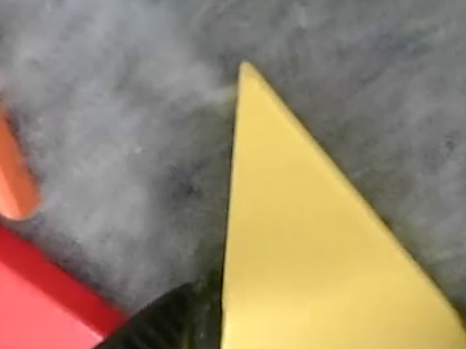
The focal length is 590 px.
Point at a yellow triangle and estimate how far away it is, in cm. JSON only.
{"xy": [336, 324], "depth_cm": 11.0}
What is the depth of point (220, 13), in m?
0.092
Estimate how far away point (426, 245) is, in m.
0.106
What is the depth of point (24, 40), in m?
0.096
